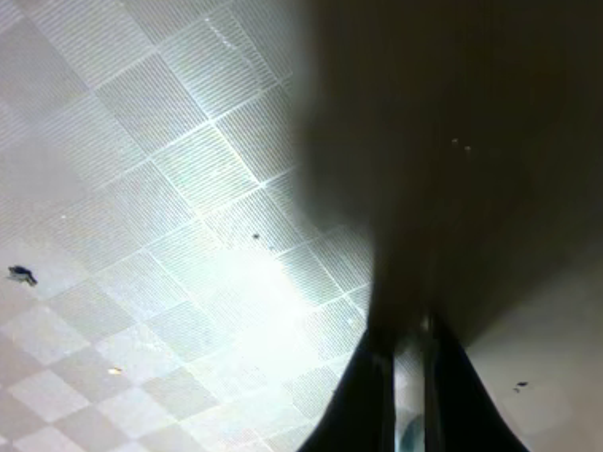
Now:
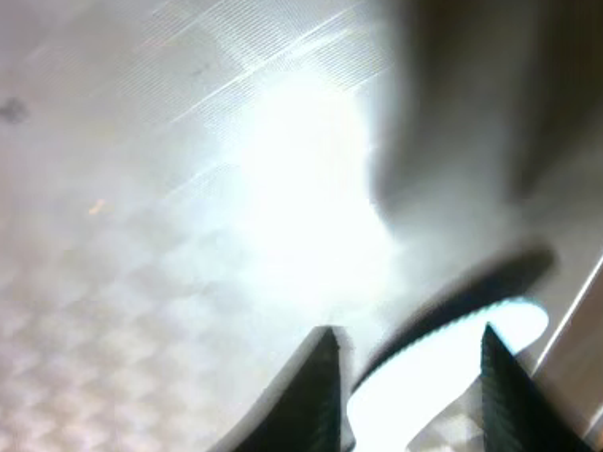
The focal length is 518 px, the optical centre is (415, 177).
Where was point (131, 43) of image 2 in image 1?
[180, 206]
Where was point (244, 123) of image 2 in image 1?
[300, 288]
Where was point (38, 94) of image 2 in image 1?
[61, 255]
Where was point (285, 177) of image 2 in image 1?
[340, 342]
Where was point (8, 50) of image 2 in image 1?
[32, 209]
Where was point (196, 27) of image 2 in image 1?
[259, 193]
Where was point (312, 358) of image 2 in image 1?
on the gripper
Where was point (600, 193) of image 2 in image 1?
out of view
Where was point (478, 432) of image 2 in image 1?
out of view
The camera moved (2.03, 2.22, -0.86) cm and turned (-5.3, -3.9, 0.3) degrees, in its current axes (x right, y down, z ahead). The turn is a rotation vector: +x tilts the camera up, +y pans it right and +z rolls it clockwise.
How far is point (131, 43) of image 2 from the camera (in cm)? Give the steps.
Same point in image 1: (180, 206)
Lens distortion: small
Without the rotation = (180, 206) rotated by (5.3, 3.9, -0.3) degrees = (222, 159)
Parallax in y = 159 - 43 = 116 px
Pixels from centre = 159 - 177 = -18 px
Depth = (focal length × move down - pixels from centre × move ahead) / parallax = (518 × 2.22 - (-18) × (-0.86)) / 116 = (1149.96 - 15.48) / 116 = 1134.48 / 116 = 9.8 cm
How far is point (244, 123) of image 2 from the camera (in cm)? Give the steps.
Same point in image 1: (300, 288)
Lens distortion: small
Without the rotation = (300, 288) rotated by (5.3, 3.9, -0.3) degrees = (338, 238)
Parallax in y = 238 - 123 = 115 px
Pixels from centre = 238 - 177 = 61 px
Depth = (focal length × move down - pixels from centre × move ahead) / parallax = (518 × 2.22 - 61 × (-0.86)) / 115 = (1149.96 - (-52.46)) / 115 = 1202.42 / 115 = 10.5 cm
